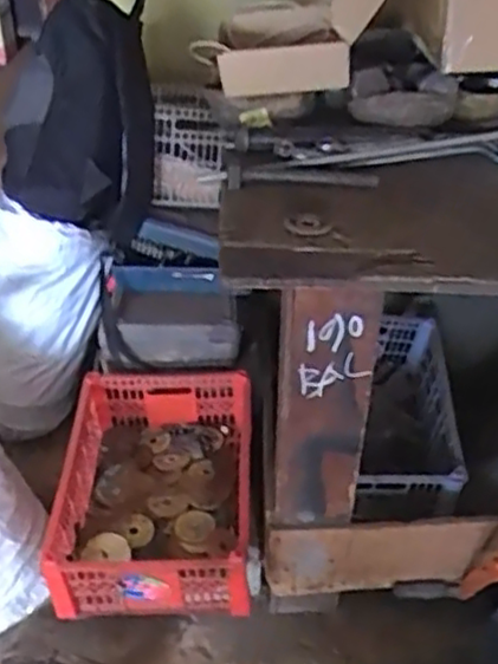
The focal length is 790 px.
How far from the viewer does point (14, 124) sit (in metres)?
1.397

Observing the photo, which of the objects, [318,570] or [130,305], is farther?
[130,305]

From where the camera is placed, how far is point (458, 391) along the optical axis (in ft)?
5.372

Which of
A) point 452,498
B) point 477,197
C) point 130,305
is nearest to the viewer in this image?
point 477,197

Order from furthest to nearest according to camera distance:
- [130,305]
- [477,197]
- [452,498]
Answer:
[130,305]
[452,498]
[477,197]

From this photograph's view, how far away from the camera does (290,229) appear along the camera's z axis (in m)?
1.008

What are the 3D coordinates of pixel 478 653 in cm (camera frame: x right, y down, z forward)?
(40.0, 56.2, 132.5)

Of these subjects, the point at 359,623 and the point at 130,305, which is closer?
the point at 359,623

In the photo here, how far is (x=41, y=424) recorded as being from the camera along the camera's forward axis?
5.309 feet

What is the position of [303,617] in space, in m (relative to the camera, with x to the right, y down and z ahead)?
(0.100, 0.529, 1.424)

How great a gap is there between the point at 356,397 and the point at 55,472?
82.4cm

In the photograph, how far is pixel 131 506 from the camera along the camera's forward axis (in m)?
1.391

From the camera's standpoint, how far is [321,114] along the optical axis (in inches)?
52.16

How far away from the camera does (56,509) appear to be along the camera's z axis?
1.271 m

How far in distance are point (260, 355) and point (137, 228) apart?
1.240ft

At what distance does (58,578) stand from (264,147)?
71.7cm

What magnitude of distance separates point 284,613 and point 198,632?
0.167m

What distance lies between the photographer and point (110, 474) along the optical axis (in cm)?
142.7

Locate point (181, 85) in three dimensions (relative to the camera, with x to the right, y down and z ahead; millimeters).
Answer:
(-144, -528, 1740)

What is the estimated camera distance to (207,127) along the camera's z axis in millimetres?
1447

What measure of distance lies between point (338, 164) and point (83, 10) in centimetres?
52.2

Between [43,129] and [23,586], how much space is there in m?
0.780

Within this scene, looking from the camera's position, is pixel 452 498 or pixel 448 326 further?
pixel 448 326
